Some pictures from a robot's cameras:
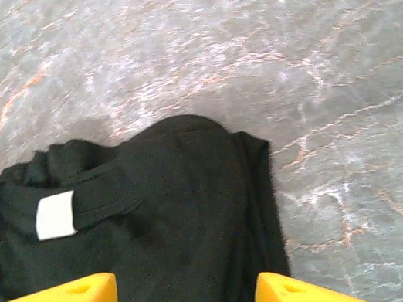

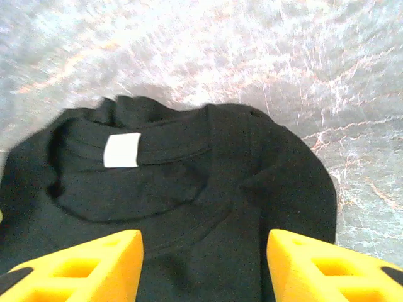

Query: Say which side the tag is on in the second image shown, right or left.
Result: Left.
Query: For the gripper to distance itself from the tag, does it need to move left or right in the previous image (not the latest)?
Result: Right.
